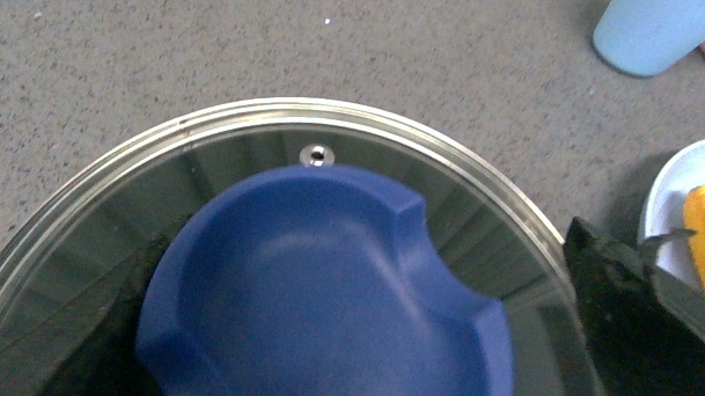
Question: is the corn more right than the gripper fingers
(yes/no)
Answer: yes

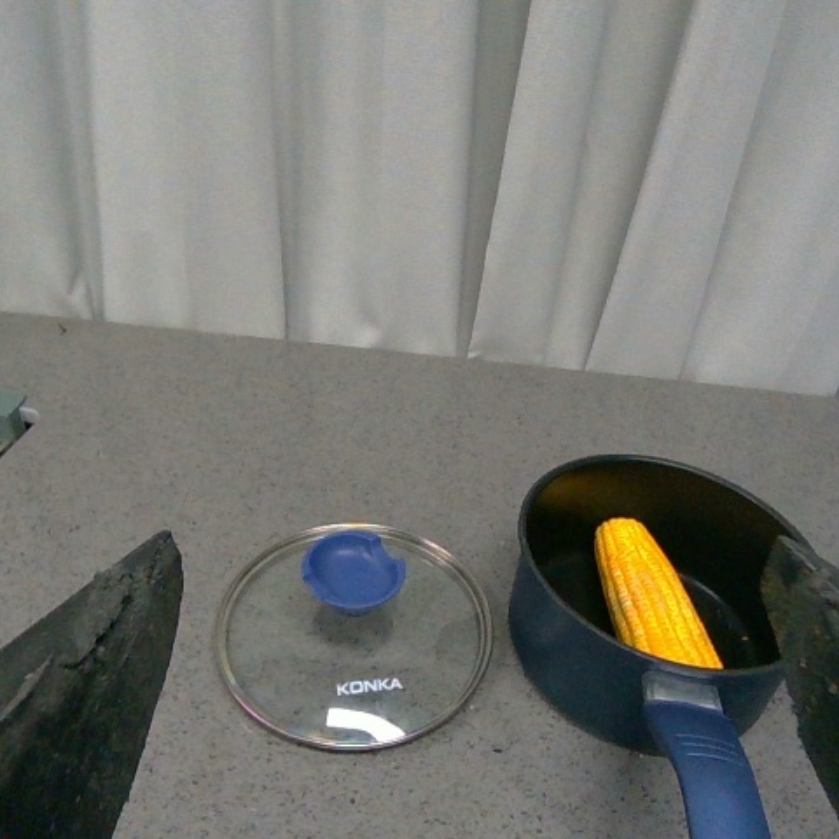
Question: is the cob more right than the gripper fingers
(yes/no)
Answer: yes

